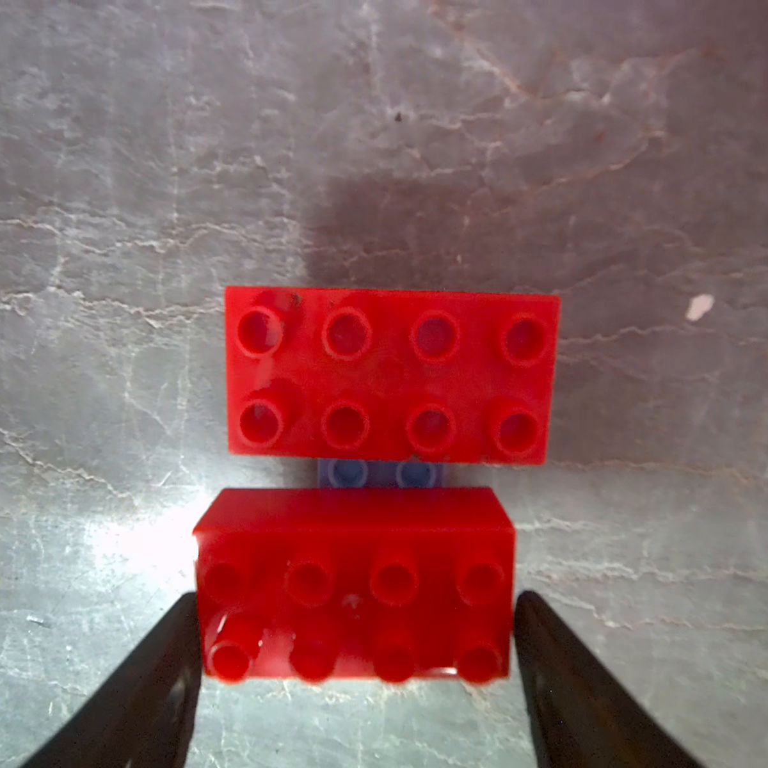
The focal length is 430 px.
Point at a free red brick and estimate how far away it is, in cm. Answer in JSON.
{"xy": [392, 376], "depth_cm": 8.1}
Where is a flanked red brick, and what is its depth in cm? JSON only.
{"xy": [353, 532], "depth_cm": 8.7}
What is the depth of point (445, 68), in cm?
10.9
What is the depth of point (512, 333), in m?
0.08
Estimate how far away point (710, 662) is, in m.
0.13
